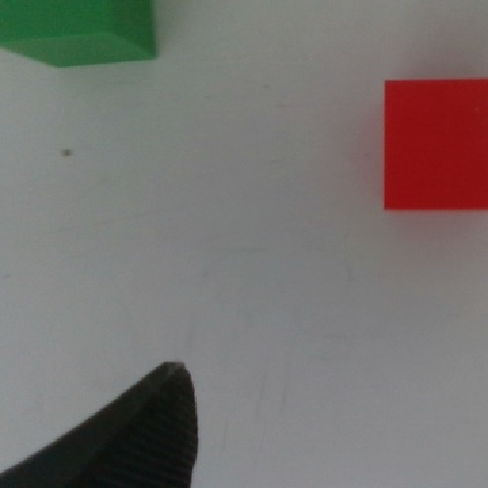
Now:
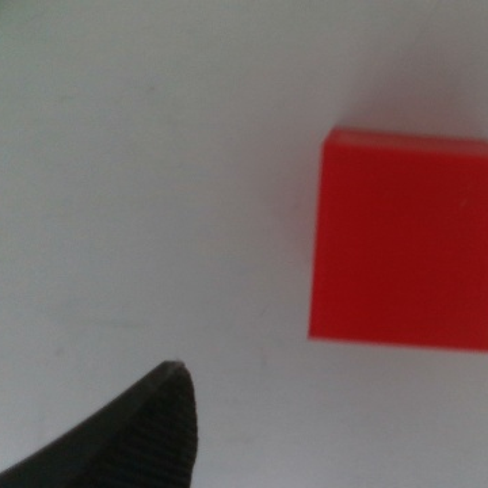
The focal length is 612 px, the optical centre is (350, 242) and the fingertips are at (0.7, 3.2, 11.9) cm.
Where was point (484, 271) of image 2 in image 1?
out of view
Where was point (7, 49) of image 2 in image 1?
[175, 69]
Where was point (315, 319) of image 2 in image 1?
[386, 198]
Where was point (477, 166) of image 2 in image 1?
[484, 85]
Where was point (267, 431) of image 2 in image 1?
[355, 327]
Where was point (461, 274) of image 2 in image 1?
[480, 158]
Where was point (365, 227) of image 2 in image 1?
[416, 132]
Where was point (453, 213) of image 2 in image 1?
[471, 118]
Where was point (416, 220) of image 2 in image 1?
[447, 125]
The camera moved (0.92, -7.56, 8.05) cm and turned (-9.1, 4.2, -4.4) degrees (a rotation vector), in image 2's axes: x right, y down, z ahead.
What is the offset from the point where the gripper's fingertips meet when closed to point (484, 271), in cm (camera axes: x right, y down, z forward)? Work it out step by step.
Match in image 1: out of view, so can't triangulate
Depth by eye ≈ 15.5 cm
Right of the camera = (x - centre x) × depth / focal length = (484 - 350) × 15.5 / 612 = 3.4 cm
Down from the camera = (y - centre y) × depth / focal length = (271 - 242) × 15.5 / 612 = 0.7 cm
Offset = (right, down, depth) - fingertips = (3.4, 0.7, 15.5) - (0.7, 3.2, 11.9) = (2.7, -2.5, 3.6) cm
Between the fingers? no
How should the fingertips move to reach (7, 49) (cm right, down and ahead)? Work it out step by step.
Match in image 1: (175, 69)
Lens distortion: small
Without the rotation = (175, 69) rotated by (9.1, -4.2, 4.4) degrees = (131, -64)
Parallax in x = 131 - 7 = 124 px
Pixels from centre = 131 - 350 = -219 px
Depth = (focal length × move right - pixels from centre × move ahead) / parallax = (612 × 0.92 - (-219) × 8.05) / 124 = (563.04 - (-1762.95)) / 124 = 2325.99 / 124 = 18.8 cm
Right of the camera = (x - centre x) × depth / focal length = (7 - 350) × 18.8 / 612 = -10.5 cm
Down from the camera = (y - centre y) × depth / focal length = (49 - 242) × 18.8 / 612 = -5.9 cm
Offset = (right, down, depth) - fingertips = (-10.5, -5.9, 18.8) - (0.7, 3.2, 11.9) = (-11.2, -9.1, 6.9) cm
Between the fingers? no
